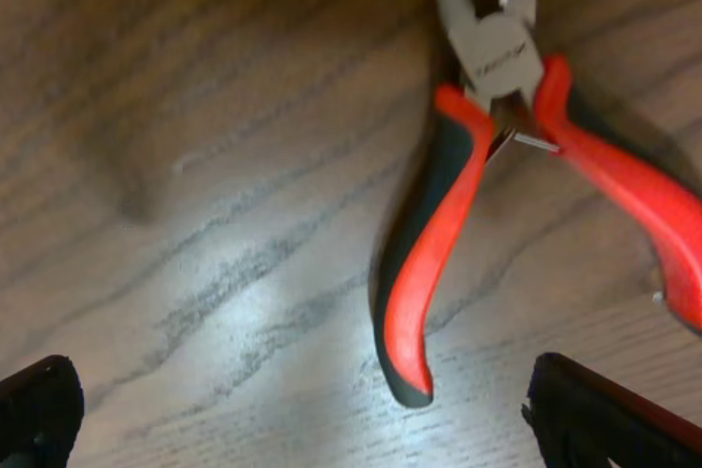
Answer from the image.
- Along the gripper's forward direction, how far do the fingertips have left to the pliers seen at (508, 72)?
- ~2.2 cm
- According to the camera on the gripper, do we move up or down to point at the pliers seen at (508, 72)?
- up
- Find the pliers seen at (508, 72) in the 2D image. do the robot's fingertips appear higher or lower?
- lower
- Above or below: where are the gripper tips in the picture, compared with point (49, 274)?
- below
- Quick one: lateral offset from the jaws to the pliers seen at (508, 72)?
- right: 4.0 cm
